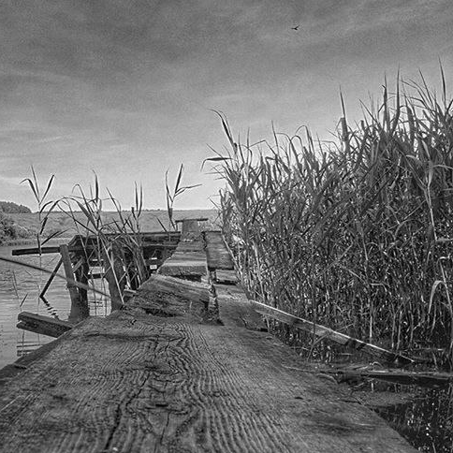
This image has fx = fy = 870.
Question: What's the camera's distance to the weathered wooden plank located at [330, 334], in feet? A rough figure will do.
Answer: 15 ft.

